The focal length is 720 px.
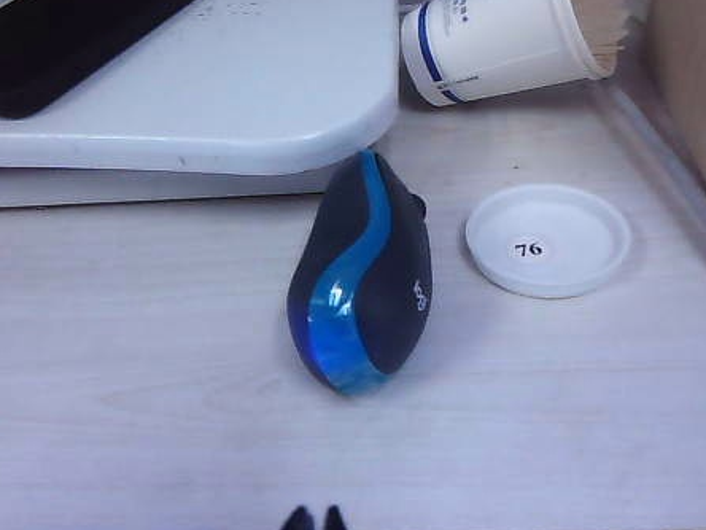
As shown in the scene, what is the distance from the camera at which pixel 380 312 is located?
234mm

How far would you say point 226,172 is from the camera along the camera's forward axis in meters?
0.294

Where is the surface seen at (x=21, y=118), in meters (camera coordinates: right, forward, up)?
(-0.140, 0.312, 0.062)

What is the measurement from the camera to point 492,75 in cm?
34.2

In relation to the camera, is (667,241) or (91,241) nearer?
(667,241)

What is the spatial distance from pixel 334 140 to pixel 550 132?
13.4 centimetres

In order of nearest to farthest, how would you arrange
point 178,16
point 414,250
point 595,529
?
point 595,529
point 414,250
point 178,16

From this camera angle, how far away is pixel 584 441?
0.236 metres

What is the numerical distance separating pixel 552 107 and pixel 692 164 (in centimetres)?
8.0

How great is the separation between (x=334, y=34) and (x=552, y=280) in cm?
15.6

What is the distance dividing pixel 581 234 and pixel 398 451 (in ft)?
0.413

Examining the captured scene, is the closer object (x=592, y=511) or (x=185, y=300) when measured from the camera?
(x=592, y=511)

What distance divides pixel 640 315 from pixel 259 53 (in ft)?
0.660

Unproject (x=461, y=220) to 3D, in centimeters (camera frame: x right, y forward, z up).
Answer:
(4.9, 32.1, 2.0)

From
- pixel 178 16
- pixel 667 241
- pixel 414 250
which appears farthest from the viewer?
pixel 178 16

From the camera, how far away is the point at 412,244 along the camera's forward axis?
247mm

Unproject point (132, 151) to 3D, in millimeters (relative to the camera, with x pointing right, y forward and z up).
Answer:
(-89, 296, 46)

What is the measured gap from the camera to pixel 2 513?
244 mm

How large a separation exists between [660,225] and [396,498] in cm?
16.7

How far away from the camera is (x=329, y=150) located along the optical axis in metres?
0.284

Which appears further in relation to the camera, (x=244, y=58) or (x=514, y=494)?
(x=244, y=58)

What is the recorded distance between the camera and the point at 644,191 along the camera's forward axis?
1.055 ft

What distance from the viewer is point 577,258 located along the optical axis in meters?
0.292
